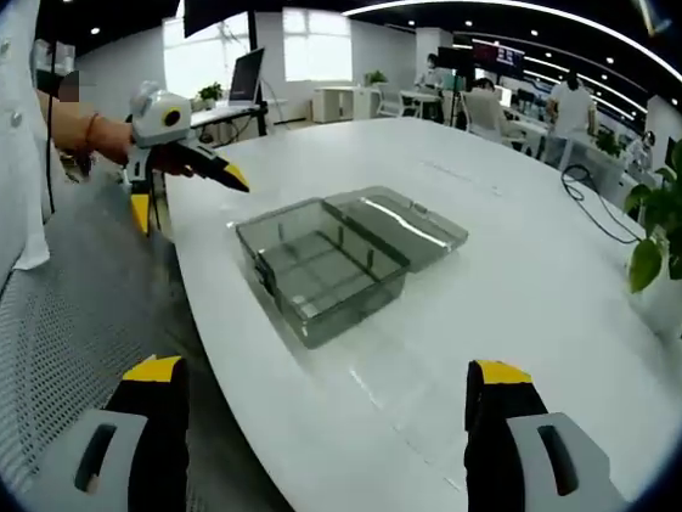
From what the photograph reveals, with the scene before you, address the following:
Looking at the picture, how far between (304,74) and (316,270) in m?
5.288

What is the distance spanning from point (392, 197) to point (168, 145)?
1.101ft

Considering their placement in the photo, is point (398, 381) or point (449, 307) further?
point (449, 307)

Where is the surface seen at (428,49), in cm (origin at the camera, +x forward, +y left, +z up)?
(404.0, -199.5, 448.6)

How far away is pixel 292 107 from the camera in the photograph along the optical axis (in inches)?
174.32

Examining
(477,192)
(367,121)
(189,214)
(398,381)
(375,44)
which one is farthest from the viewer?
(375,44)

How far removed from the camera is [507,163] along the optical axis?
0.659 meters

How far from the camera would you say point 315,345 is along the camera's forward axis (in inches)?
8.16

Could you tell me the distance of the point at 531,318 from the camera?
0.732ft

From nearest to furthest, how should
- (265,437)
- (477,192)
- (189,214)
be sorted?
(265,437) < (189,214) < (477,192)

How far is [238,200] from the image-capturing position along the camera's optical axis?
1.396 feet

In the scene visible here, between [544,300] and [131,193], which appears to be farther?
[544,300]

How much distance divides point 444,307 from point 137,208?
0.331m

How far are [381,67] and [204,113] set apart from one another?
5562 millimetres

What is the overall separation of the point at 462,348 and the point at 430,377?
0.144 ft

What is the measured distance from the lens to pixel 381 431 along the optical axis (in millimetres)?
153

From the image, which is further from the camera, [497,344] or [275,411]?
[497,344]

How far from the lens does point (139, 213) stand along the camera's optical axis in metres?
0.200

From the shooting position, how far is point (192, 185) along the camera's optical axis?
0.496 meters

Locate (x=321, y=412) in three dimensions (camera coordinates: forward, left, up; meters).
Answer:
(0.165, 0.013, -0.116)

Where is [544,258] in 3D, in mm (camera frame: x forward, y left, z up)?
(301, -309, -6)

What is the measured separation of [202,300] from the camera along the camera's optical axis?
245 mm

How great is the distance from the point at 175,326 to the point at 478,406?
10.53 inches
